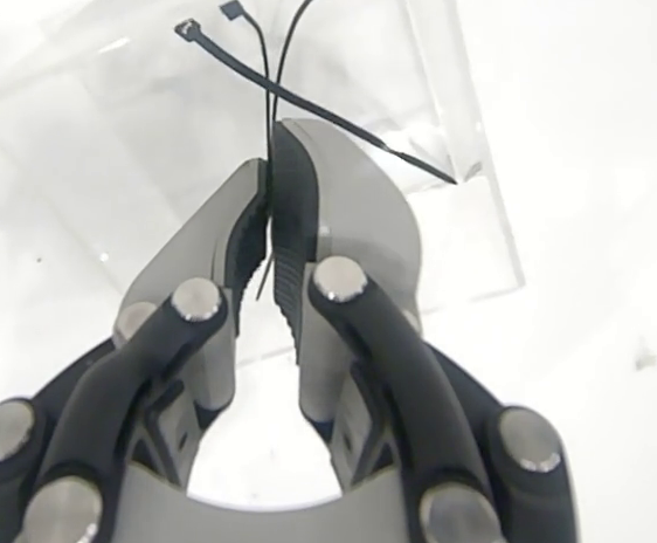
### How far is the surface at <83, 155> away from the surface at <139, 329>? Use a full sentence.
Going straight from the surface at <83, 155> to the surface at <139, 329> covers 3.3 inches.

### depth check: the surface at <83, 155> vs the surface at <484, 288>, which is farther
Use a full sentence.
Comparing the surface at <83, 155> with the surface at <484, 288>, the object at greater depth is the surface at <484, 288>.

### how much deeper in the frame is the surface at <613, 253> than the surface at <545, 489>
Use a full sentence.
The distance from the camera to the surface at <613, 253> exceeds that to the surface at <545, 489> by 4.6 inches.

### Roughly how far is the surface at <613, 253> from the surface at <484, 288> in the actual scene? Use a full sentence.
A straight line from the surface at <613, 253> to the surface at <484, 288> would be 1.7 inches long.

### Of the two, the surface at <640, 173> and the surface at <139, 329>, which one is farther back? Use a full sentence.
Of the surface at <640, 173> and the surface at <139, 329>, the more distant from the viewpoint is the surface at <640, 173>.

### Please report the distance between the lens and the surface at <455, 349>. Use a full sentence.
The estimated depth of the surface at <455, 349> from the camera is 8.7 inches.

